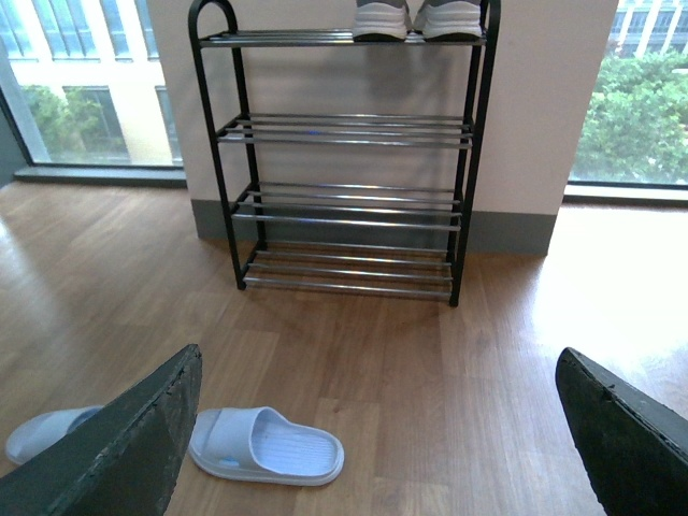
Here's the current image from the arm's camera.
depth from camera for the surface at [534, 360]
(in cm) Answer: around 82.8 centimeters
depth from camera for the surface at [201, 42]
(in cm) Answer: around 72.4 centimeters
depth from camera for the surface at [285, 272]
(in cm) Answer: around 108.5 centimeters
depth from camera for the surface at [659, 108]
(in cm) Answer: around 118.4 centimeters
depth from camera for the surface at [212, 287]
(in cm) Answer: around 105.5 centimeters
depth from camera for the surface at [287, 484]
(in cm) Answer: around 64.5 centimeters
